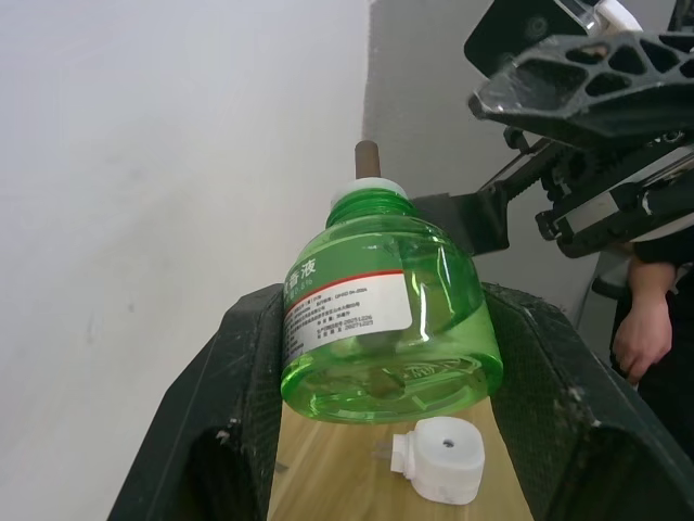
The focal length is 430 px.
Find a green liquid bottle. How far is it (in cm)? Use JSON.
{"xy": [392, 342], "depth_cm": 7.0}
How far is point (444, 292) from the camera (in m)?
0.076
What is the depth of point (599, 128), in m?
0.087
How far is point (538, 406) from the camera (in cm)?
6.7
